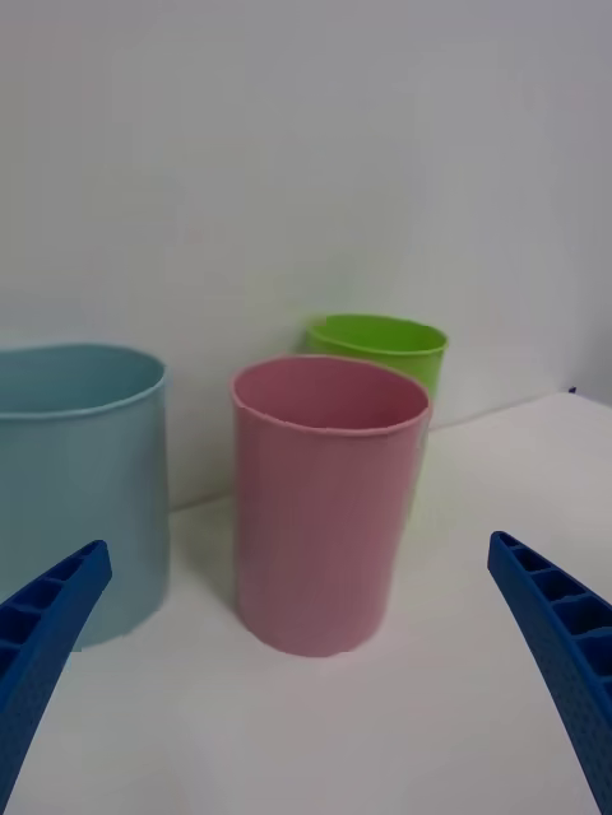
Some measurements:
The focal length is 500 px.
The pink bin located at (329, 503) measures 0.147 m across.
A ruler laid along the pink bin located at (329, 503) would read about 0.270 m.
